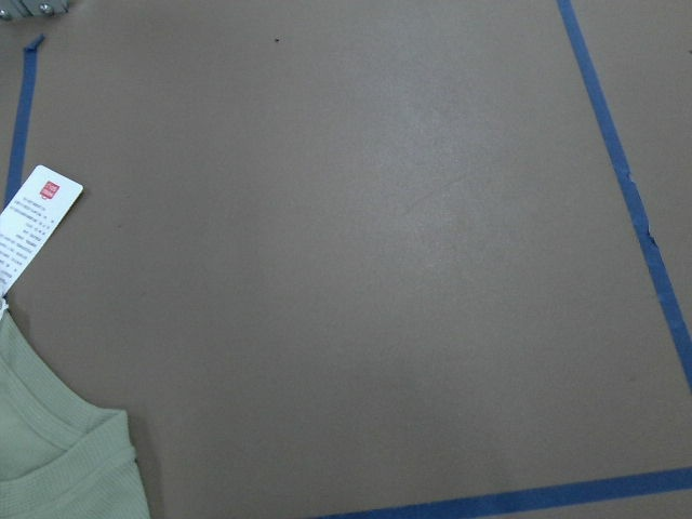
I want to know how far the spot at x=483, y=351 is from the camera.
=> roughly 28.5 centimetres
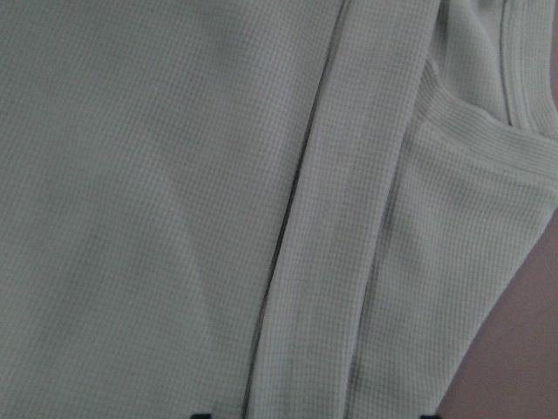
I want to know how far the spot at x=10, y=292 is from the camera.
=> roughly 15.2 centimetres
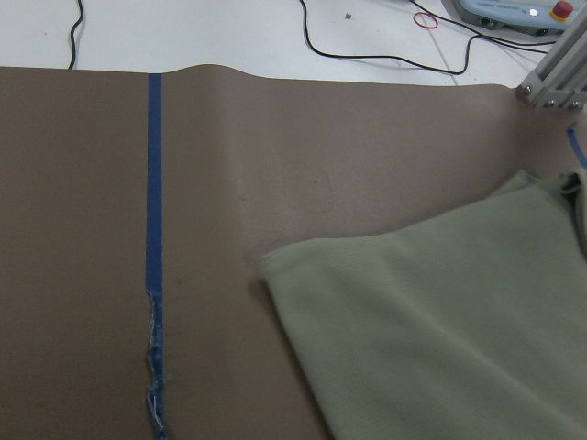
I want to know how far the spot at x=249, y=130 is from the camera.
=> roughly 34.9 centimetres
